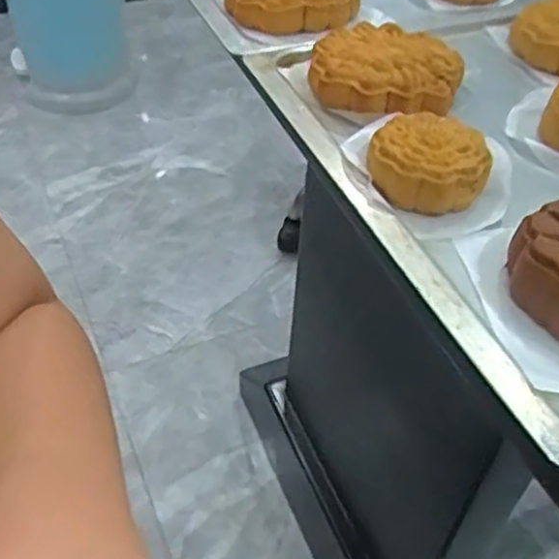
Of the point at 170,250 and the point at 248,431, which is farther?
the point at 170,250

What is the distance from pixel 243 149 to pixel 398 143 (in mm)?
1416

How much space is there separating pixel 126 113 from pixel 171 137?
133 millimetres

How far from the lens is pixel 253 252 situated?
4.669 feet

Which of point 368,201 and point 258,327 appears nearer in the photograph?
point 368,201

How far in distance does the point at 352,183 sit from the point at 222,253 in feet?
3.475

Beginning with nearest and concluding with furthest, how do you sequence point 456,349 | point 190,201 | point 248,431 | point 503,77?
1. point 456,349
2. point 503,77
3. point 248,431
4. point 190,201

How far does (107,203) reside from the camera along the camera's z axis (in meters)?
1.579

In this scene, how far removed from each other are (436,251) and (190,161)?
1.369 meters

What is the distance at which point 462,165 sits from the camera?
338 mm

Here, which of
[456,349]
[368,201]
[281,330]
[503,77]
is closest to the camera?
[456,349]

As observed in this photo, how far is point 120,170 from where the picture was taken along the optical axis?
166.7cm

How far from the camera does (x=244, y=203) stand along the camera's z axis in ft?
4.938

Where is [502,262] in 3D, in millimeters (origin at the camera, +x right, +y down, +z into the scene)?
(105, -8, 330)

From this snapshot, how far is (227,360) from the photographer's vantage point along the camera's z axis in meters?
1.243

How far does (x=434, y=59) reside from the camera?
1.326ft

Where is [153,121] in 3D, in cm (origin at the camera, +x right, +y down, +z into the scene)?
(-33.4, -41.8, 185.4)

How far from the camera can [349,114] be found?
16.07 inches

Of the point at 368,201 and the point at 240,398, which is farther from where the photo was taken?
the point at 240,398

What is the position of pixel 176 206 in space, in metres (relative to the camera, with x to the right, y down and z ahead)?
(-0.235, -0.166, 1.605)

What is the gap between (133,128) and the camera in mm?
1792

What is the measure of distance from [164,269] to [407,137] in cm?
110.7

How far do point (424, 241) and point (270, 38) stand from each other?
0.210 metres
